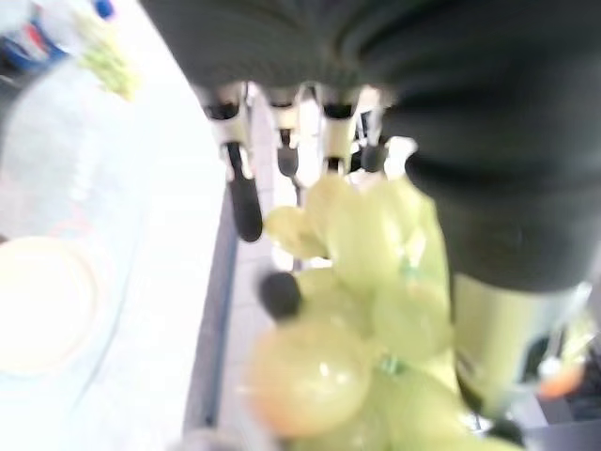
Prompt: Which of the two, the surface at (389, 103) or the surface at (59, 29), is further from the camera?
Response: the surface at (59, 29)

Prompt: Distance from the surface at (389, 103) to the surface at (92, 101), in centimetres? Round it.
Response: around 74 cm

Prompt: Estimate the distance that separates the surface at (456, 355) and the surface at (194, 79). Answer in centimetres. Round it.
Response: around 11 cm

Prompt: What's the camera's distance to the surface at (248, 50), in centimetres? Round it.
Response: around 7 cm

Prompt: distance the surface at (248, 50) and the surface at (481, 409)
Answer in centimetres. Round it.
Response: around 12 cm

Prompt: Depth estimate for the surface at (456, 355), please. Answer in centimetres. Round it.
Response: around 8 cm

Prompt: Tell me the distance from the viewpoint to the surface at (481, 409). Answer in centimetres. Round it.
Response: around 8 cm

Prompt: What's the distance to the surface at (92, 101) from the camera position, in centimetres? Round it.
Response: around 59 cm

